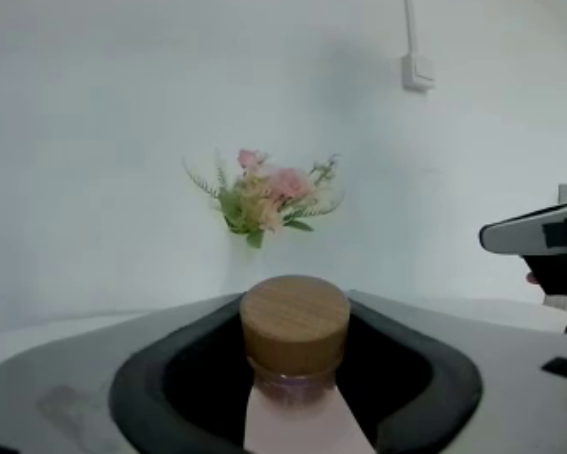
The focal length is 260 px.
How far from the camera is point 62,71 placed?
1.231ft

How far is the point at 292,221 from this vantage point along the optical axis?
0.369 meters

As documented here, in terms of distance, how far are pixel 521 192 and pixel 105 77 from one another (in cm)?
134.9

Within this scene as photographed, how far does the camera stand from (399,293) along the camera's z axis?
2.241 feet

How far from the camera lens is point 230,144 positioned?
0.500 m

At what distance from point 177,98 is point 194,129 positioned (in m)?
0.074

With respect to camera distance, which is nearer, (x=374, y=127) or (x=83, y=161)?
(x=83, y=161)

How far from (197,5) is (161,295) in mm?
633

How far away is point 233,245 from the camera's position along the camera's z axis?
21.42 inches

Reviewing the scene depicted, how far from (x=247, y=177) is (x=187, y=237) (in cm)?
25.0

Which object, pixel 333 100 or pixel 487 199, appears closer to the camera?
pixel 333 100

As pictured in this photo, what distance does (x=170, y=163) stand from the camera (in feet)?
1.569

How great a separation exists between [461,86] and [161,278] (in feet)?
3.176

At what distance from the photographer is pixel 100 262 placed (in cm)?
48.2

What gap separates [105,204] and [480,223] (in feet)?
3.383

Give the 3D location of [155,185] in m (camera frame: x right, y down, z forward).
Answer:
(-0.256, -0.074, 0.480)

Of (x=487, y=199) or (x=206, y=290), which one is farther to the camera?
(x=487, y=199)

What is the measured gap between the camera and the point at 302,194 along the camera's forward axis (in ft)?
1.123

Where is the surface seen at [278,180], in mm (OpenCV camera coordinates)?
(-7, -58, 323)

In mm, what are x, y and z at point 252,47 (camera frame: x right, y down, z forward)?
(-69, -383, 464)

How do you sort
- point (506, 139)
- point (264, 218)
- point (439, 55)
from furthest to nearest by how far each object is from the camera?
point (506, 139)
point (439, 55)
point (264, 218)

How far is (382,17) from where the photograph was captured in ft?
1.705

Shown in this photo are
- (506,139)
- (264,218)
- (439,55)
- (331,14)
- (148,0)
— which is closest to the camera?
(264,218)
